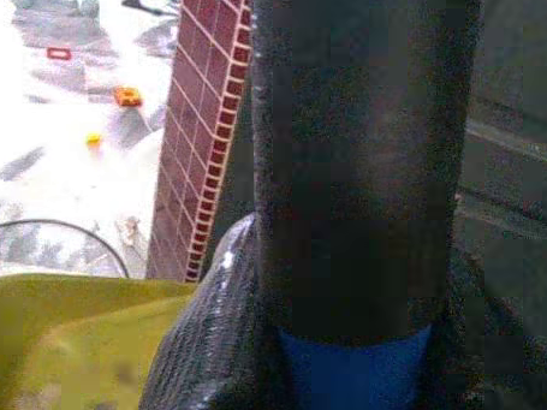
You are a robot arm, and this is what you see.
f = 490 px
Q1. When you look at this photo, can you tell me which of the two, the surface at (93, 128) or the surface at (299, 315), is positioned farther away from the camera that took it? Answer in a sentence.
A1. Measured from the camera, the farther of the surface at (93, 128) and the surface at (299, 315) is the surface at (93, 128).

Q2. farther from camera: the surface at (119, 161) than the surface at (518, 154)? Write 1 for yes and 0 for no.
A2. 1

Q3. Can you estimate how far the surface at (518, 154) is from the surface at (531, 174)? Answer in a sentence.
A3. The segment joining the surface at (531, 174) and the surface at (518, 154) has a length of 3.1 cm.

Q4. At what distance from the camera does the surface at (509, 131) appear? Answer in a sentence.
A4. In camera coordinates, the surface at (509, 131) has a depth of 51.3 cm.

